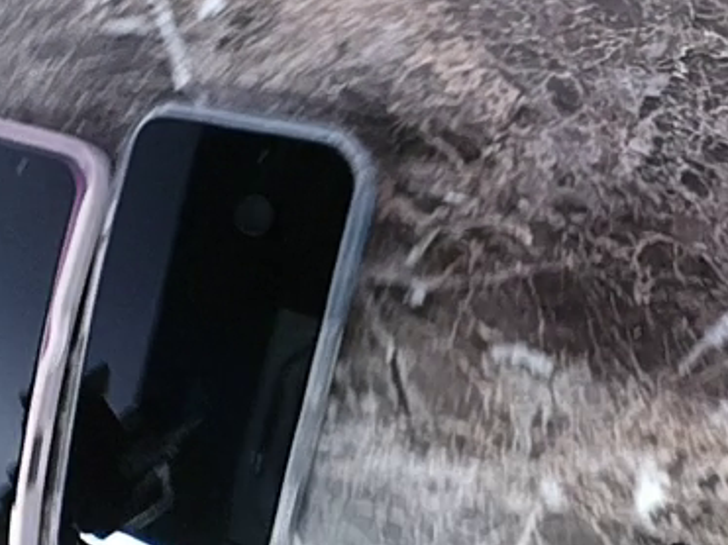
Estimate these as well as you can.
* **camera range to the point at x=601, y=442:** 15.4 cm
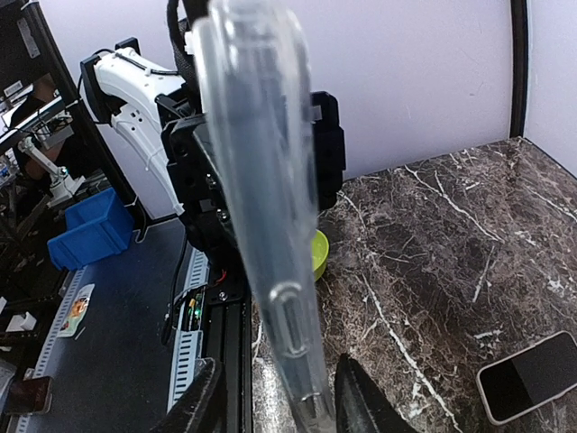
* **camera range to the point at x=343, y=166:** 18.5 cm
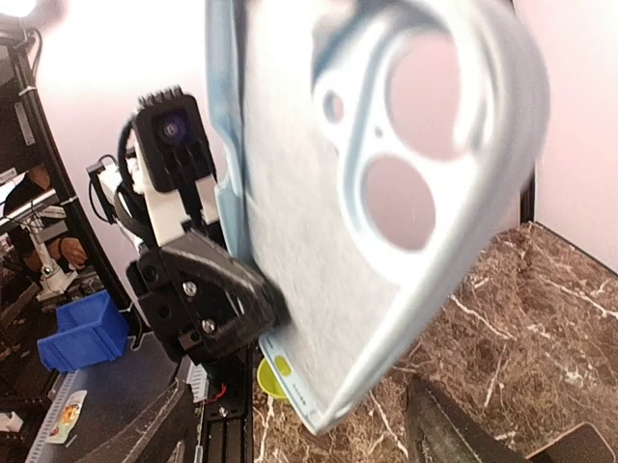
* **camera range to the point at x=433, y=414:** 7.1 cm
